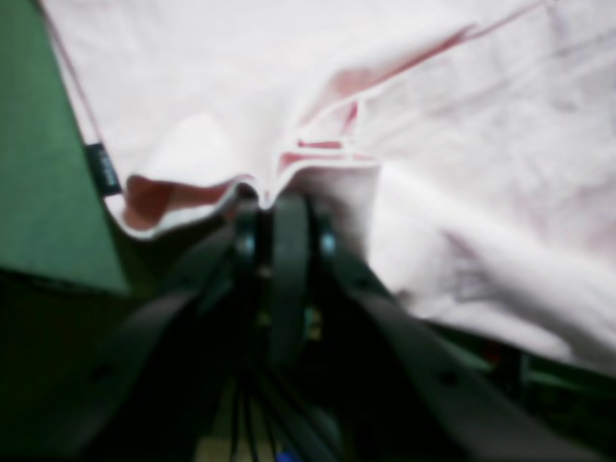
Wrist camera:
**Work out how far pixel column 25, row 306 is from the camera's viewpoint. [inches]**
About 30.6 in

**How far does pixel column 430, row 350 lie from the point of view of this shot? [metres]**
About 0.071 m

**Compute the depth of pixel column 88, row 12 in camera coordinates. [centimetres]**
About 14.3 cm

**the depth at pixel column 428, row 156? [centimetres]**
About 20.1 cm

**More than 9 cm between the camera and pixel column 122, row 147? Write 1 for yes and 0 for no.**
1

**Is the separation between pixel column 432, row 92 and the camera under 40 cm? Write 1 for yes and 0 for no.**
1

